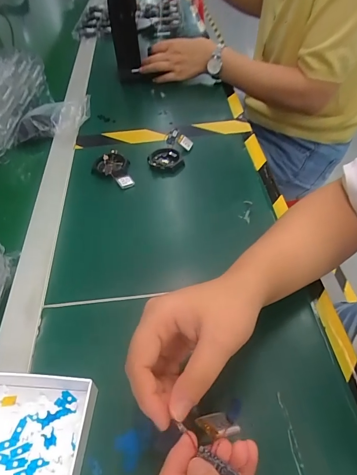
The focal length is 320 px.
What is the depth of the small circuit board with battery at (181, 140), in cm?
51.6
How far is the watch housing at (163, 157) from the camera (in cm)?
50.2
